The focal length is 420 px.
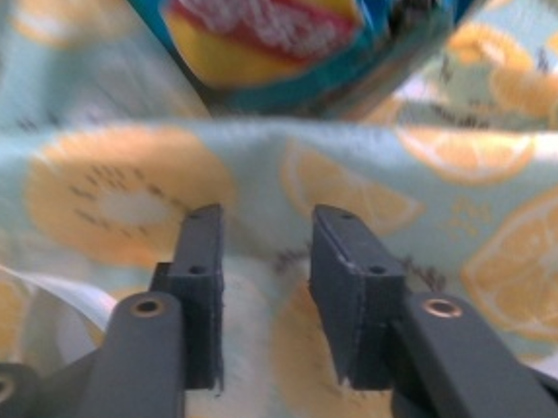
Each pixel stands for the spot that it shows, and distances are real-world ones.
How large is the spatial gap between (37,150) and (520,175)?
0.411 feet

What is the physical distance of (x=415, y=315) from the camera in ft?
0.224

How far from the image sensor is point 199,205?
0.336 ft

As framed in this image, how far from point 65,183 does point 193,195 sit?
4.1 centimetres

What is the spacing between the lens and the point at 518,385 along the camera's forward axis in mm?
55

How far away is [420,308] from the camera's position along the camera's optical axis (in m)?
0.070

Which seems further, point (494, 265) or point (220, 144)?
point (494, 265)

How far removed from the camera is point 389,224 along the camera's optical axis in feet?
0.361

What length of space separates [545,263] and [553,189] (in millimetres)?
27

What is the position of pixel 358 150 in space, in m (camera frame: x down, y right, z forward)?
(-0.013, 0.018, 0.101)

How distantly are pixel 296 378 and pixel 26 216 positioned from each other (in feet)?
0.281

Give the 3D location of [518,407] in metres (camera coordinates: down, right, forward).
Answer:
(0.023, 0.027, 0.052)

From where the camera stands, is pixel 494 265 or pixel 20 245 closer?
pixel 20 245

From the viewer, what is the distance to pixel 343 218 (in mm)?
96

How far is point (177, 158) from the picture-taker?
0.313ft

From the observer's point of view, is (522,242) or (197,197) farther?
(522,242)

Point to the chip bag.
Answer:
(286, 39)

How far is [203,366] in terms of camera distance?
76 mm
